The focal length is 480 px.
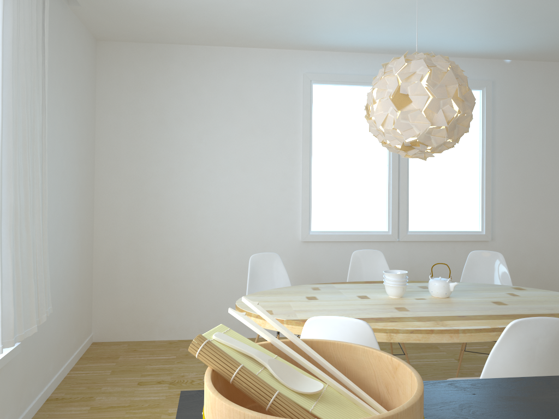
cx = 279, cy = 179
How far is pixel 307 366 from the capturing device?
3.13 feet

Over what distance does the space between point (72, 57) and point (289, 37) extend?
1755mm

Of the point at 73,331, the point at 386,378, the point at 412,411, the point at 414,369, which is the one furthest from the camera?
the point at 73,331

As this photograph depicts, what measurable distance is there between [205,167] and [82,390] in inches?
80.6

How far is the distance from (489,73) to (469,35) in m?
0.91

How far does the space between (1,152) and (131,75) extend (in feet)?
7.35

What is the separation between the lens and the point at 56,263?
131 inches

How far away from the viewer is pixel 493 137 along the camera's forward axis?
15.8ft

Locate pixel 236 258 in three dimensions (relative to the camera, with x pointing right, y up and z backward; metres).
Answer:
(-0.40, -0.74, -4.48)

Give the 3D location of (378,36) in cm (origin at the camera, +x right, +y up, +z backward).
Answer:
(85, 122, -413)

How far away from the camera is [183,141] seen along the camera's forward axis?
14.5 ft

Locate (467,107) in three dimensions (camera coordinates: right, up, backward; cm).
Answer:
(105, 40, -269)

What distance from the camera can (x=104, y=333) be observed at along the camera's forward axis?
14.2ft

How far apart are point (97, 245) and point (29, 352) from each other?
59.8 inches

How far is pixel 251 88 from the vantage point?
452 centimetres

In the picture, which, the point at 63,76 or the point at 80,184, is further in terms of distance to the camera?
the point at 80,184

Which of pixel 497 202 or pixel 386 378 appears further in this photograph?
pixel 497 202

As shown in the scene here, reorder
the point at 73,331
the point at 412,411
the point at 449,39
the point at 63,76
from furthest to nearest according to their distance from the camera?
the point at 449,39 → the point at 73,331 → the point at 63,76 → the point at 412,411

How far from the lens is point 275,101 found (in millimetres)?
4539

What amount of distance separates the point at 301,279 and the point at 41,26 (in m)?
2.98

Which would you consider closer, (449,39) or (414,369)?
(414,369)

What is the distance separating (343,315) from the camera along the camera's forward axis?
101 inches

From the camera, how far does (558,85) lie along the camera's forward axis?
490 cm
